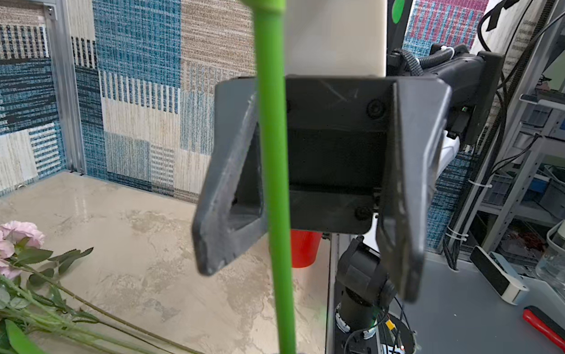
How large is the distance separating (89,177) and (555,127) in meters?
1.089

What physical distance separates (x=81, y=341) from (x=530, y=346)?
74.3 cm

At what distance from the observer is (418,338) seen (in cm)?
50.8

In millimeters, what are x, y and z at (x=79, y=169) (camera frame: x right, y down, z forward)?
(-570, -18, 885)

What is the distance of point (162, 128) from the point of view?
805mm

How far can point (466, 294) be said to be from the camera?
2.075 feet

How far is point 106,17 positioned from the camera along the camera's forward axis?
735mm

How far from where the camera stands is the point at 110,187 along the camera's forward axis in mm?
792

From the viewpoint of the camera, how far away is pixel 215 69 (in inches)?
28.42

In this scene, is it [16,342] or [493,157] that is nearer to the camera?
[16,342]

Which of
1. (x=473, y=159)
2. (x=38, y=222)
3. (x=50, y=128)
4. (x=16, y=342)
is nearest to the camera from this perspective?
(x=16, y=342)

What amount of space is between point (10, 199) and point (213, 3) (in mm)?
592

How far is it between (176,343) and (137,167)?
1.830 feet

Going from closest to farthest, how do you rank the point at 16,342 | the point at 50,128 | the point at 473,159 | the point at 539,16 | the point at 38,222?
the point at 16,342 → the point at 539,16 → the point at 38,222 → the point at 473,159 → the point at 50,128

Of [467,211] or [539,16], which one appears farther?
[467,211]

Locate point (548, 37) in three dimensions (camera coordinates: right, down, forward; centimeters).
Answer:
(48.4, -23.6, 55.4)

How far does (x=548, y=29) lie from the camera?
551 millimetres

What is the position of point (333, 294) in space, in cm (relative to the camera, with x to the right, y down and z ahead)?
(9.7, 21.2, 57.2)

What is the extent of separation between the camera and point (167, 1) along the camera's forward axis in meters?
0.693

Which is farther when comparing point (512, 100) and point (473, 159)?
point (473, 159)

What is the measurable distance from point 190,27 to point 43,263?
20.41 inches

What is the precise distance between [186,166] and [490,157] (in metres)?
0.728

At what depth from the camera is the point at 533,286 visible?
2.268 feet
